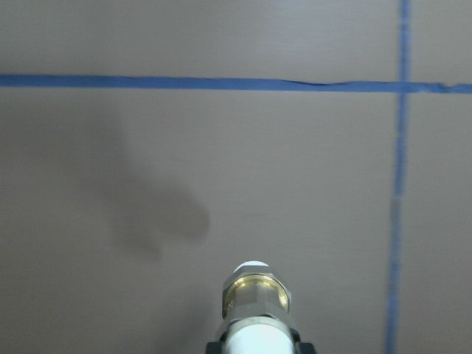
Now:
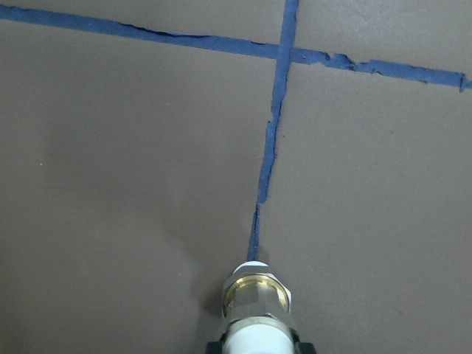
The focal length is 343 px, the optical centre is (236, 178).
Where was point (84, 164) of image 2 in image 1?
[274, 194]
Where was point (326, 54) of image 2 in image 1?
[427, 84]
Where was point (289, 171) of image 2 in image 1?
[415, 171]
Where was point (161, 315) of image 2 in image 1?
[345, 293]
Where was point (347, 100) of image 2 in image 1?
[444, 114]
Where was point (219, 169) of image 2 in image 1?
[369, 179]
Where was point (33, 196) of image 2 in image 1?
[239, 227]
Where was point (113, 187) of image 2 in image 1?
[298, 207]
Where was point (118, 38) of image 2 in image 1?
[285, 93]
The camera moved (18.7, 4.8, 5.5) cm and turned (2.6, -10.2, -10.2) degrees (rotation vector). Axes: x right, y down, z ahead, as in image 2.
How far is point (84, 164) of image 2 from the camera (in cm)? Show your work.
Same point in image 1: (274, 194)
Lens distortion: small
With the camera's turn undone = (274, 194) rotated by (-2.6, 10.2, 10.2) degrees = (333, 223)
Parallax in x = 333 − 84 = 249 px
Pixels from centre = 333 − 236 = 97 px
Depth = (focal length × move right − pixels from centre × move ahead) ÷ parallax = (343 × 18.7 − 97 × 5.5) ÷ 249 = (6414.1 − 533.5) ÷ 249 = 5880.6 ÷ 249 = 23.6 cm
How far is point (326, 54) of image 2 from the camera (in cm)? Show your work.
Same point in image 1: (427, 84)
Lens distortion: small
With the camera's turn undone = (427, 84) rotated by (-2.6, 10.2, 10.2) degrees = (529, 134)
Parallax in x = 529 − 326 = 203 px
Pixels from centre = 529 − 236 = 293 px
Depth = (focal length × move right − pixels from centre × move ahead) ÷ parallax = (343 × 18.7 − 293 × 5.5) ÷ 203 = (6414.1 − 1611.5) ÷ 203 = 4802.6 ÷ 203 = 23.7 cm
